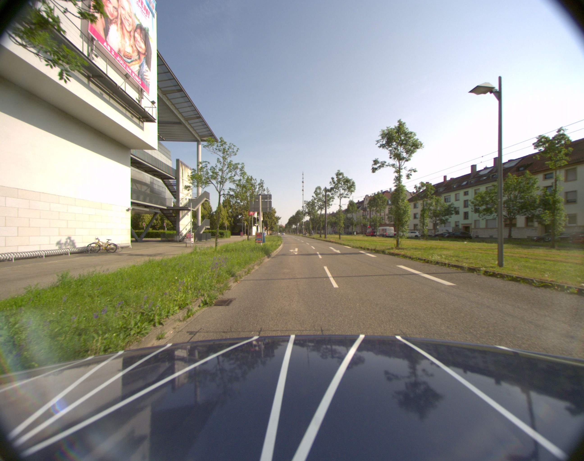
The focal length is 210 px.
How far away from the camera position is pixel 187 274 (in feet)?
21.3

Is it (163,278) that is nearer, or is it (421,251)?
(163,278)

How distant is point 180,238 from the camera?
26190 mm

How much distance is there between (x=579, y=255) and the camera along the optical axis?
36.6ft

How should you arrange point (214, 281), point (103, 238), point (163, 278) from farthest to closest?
1. point (103, 238)
2. point (163, 278)
3. point (214, 281)

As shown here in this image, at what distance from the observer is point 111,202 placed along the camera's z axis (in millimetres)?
15412

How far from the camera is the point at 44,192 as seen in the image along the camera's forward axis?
11027mm

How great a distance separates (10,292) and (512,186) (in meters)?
45.8

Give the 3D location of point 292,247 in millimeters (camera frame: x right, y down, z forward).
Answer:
(-39, 1453, 20090)

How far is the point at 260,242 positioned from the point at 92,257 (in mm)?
10668

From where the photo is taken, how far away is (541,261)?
8897mm

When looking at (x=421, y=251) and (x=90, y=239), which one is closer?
(x=421, y=251)

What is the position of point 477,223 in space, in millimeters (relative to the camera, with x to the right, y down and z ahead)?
(37146, -1786, 41340)

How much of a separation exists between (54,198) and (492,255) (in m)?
24.1

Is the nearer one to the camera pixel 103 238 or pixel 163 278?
pixel 163 278

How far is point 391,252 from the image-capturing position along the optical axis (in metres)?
12.3

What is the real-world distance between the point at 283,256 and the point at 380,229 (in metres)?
41.4

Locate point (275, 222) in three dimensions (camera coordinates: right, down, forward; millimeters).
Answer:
(-5765, -3435, 68606)

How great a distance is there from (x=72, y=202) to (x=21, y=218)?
2732 mm

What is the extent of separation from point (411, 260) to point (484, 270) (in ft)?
10.6

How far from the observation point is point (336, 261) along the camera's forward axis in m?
10.5

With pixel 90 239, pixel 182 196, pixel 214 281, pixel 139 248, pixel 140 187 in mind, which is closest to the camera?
pixel 214 281

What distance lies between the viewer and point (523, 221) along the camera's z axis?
3336 cm
